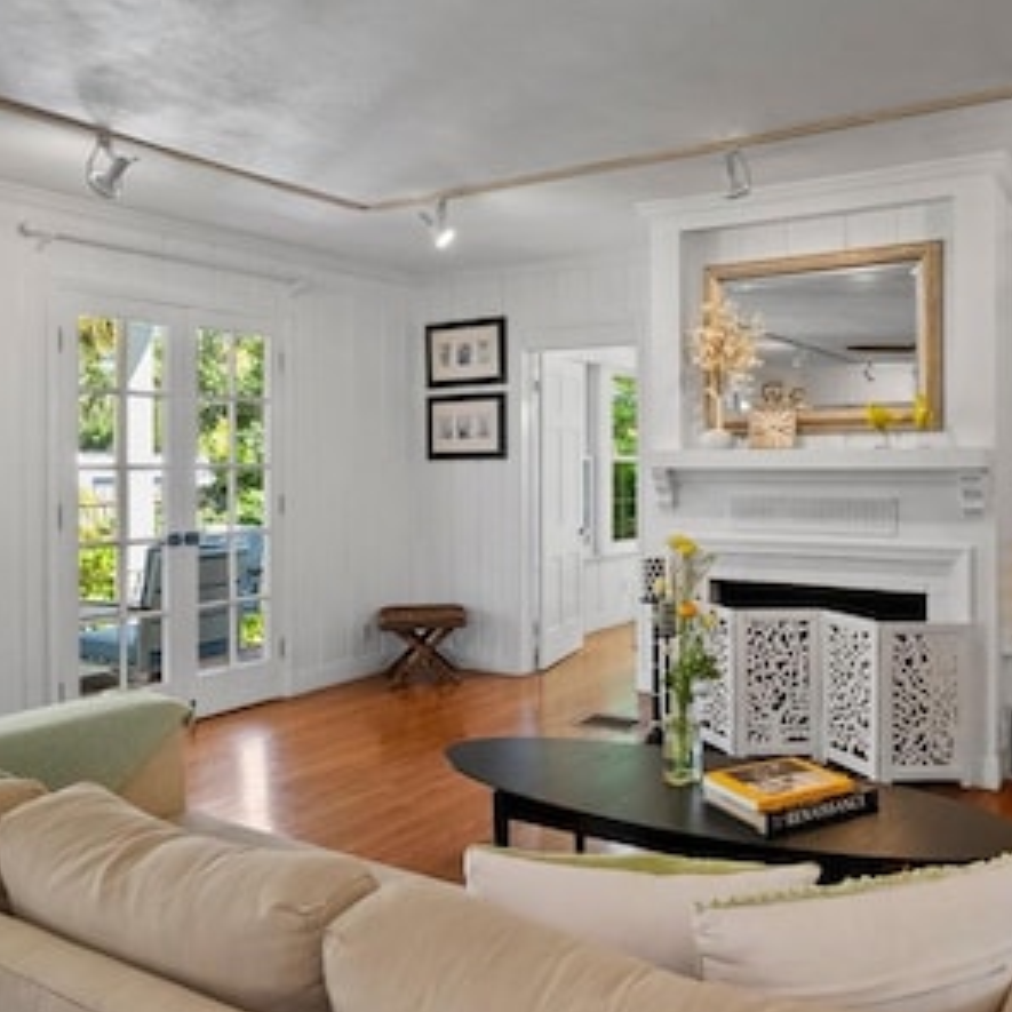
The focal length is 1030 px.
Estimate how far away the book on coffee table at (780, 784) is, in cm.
244.1
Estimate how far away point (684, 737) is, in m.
2.680
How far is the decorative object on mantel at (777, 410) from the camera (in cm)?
447.3
